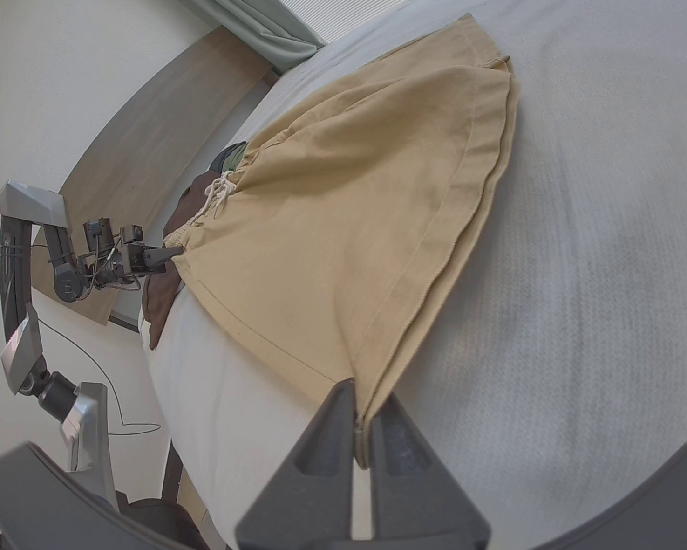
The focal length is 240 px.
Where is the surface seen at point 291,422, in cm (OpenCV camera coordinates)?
(-3.3, 9.1, 13.7)

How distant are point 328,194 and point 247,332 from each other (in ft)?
0.431

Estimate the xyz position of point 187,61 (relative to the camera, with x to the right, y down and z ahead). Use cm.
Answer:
(-75.5, -96.7, 75.9)

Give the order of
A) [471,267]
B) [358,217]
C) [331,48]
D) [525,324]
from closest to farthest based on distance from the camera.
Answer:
[525,324] → [471,267] → [358,217] → [331,48]

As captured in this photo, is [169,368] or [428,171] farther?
[169,368]

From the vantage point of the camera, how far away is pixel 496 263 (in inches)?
3.87

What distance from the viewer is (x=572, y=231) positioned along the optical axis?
78 mm

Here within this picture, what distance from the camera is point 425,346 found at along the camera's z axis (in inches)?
4.17

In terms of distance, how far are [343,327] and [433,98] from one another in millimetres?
162

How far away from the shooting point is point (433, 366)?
10.0 centimetres

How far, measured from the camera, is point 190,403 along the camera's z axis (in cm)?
23.6

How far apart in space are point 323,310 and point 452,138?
13.7cm

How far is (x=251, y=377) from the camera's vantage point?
17.8 cm

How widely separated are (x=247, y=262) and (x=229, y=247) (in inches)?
2.30

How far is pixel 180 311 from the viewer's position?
1.263 feet

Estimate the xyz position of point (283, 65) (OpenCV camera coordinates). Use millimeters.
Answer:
(-330, -1074, 971)

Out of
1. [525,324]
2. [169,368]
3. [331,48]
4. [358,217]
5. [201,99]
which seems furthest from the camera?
[201,99]

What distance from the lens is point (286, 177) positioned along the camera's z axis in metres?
0.236

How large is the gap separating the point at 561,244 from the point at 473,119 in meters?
0.090

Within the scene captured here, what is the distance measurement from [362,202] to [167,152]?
1072 millimetres

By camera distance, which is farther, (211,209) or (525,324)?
(211,209)

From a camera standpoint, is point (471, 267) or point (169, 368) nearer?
point (471, 267)

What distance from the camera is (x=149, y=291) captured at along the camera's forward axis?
511 mm
